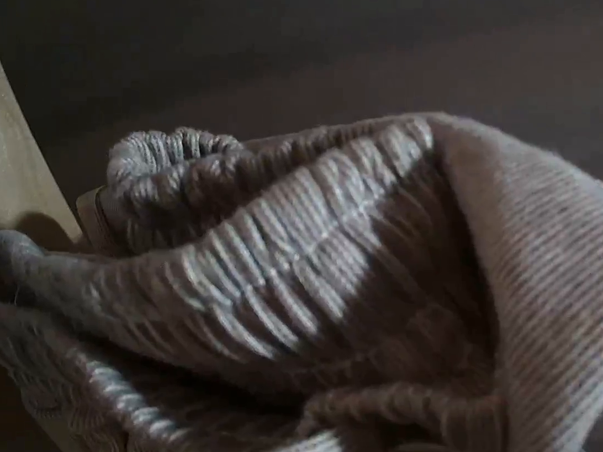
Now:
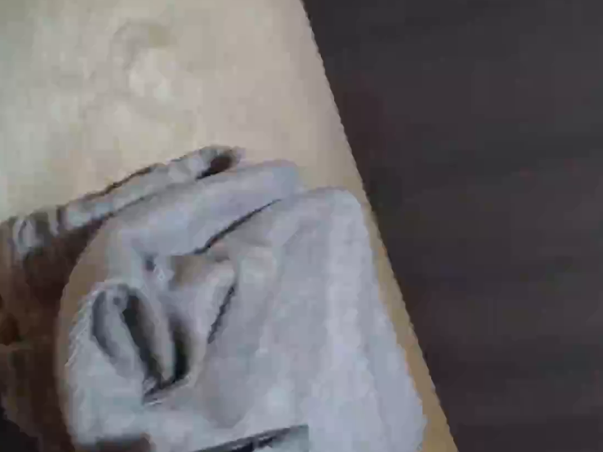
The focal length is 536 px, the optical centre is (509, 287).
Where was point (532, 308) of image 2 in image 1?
hidden
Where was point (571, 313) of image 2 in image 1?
hidden
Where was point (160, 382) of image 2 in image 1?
moved
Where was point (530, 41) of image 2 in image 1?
out of view
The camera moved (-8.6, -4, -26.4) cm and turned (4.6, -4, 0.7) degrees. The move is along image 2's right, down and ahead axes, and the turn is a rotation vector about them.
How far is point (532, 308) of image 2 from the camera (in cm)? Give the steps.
Match in image 1: hidden, so can't triangulate
Depth ≈ 109.5 cm
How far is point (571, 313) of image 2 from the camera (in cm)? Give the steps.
Match in image 1: hidden, so can't triangulate
Depth ≈ 109.1 cm
